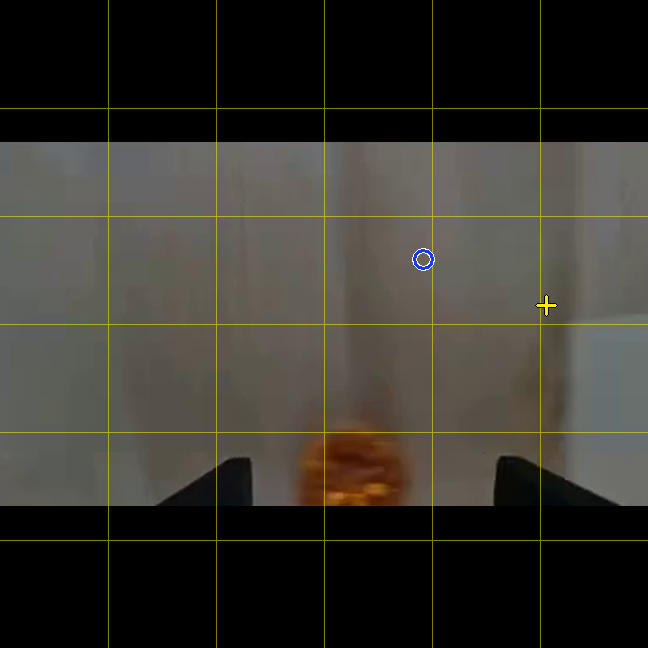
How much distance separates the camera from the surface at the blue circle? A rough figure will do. 107 mm.
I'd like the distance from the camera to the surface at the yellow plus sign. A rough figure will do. 110 mm.
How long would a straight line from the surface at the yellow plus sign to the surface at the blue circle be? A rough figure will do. 26 mm.
